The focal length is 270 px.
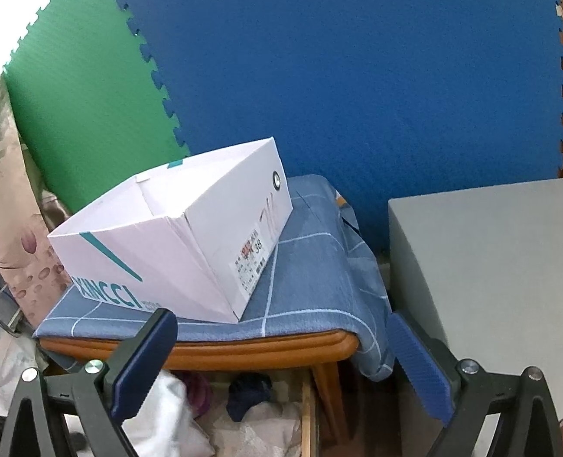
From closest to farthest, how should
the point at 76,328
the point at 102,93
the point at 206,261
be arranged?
the point at 206,261 → the point at 76,328 → the point at 102,93

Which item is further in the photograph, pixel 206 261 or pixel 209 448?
pixel 209 448

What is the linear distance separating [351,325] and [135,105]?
25.05 inches

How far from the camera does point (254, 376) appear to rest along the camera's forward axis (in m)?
0.363

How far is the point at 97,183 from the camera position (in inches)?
25.75

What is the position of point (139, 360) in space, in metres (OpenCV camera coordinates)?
(-0.049, 0.045, 0.074)

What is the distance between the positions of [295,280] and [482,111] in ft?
1.717

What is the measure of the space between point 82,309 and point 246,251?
0.271 meters

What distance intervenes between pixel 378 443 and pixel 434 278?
1.484 ft

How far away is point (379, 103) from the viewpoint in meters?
0.452

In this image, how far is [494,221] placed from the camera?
0.966 ft

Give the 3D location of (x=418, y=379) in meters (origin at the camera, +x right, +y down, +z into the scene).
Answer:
(0.050, 0.055, 0.077)

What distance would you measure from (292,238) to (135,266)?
0.623ft

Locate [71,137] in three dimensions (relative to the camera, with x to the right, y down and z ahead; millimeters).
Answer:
(-630, -274, 580)

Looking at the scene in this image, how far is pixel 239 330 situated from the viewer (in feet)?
0.705

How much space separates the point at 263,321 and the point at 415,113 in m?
0.477

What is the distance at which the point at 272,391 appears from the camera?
0.373 metres

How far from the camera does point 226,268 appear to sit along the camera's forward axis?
22.3 centimetres

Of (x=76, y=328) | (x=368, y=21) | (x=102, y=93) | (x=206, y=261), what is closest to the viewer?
(x=206, y=261)

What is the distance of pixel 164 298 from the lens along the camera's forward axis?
233mm

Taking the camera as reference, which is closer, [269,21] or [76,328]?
[76,328]

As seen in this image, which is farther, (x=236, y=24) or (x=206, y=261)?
(x=236, y=24)

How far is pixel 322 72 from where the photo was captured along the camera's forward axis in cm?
43.7
